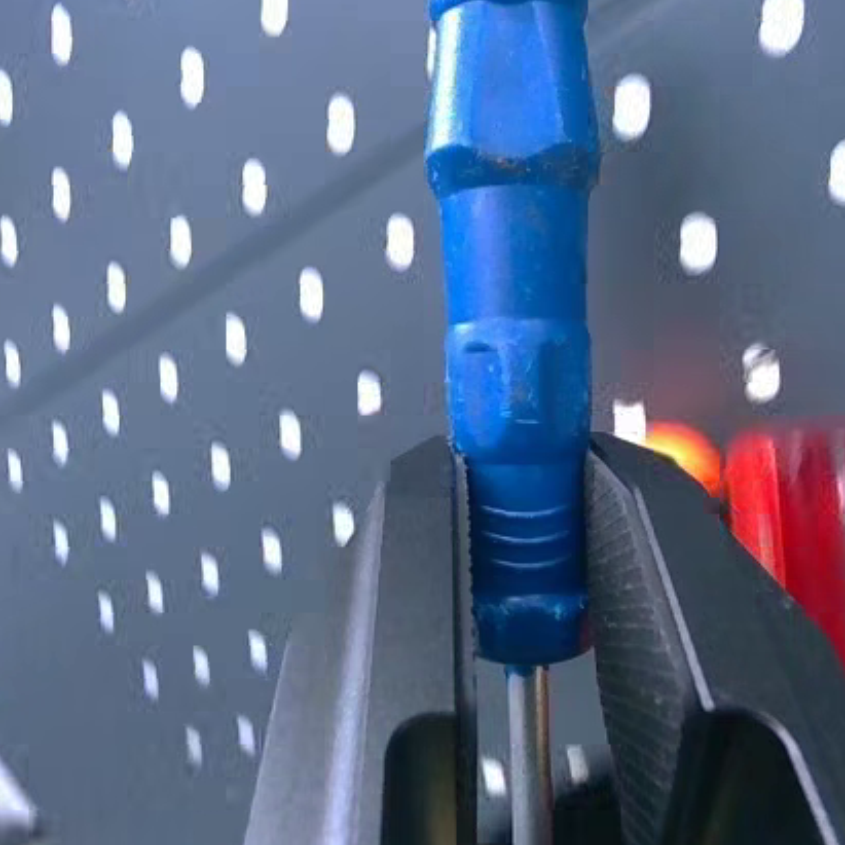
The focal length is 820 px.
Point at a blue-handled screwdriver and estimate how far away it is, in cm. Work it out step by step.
Pixel: (512, 239)
Opposite edges: (449, 391), (589, 391)
Span in pixels = 589 - 449 = 140 px
Physical span ≈ 1.6 cm
Depth = focal length · physical span / span in pixels = 820 · 1.6 / 140 = 9.4 cm
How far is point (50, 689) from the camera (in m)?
0.24
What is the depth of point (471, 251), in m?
0.09
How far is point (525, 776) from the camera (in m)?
0.10
